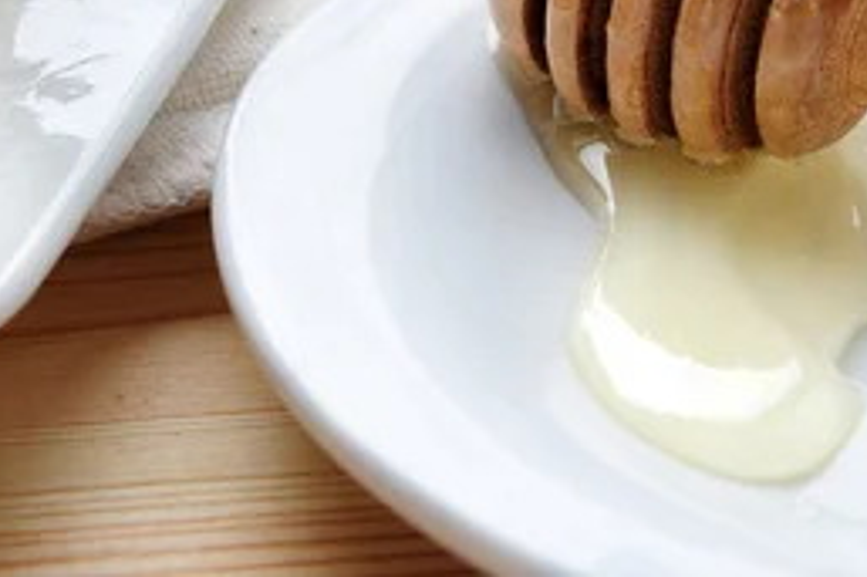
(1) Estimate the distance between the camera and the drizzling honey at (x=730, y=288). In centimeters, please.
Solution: 34.9 cm.
